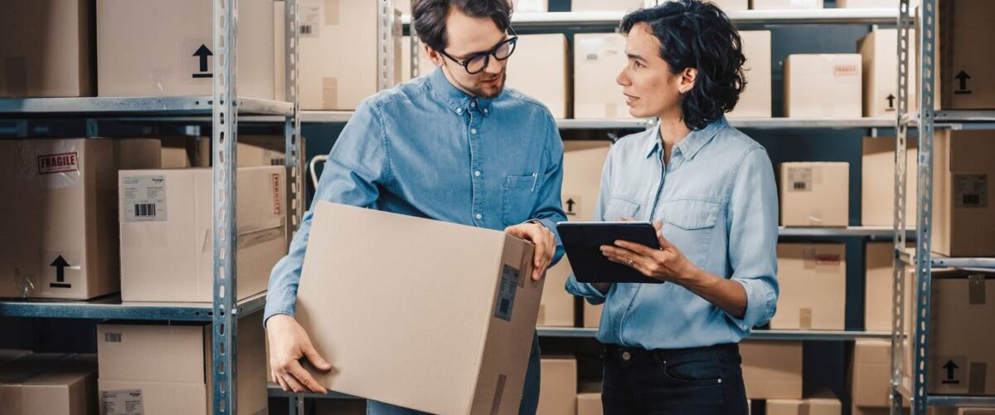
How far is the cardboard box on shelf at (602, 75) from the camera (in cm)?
310.7
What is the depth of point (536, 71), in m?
3.084
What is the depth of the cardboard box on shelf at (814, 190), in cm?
312.1
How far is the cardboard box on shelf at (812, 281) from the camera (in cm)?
316.2
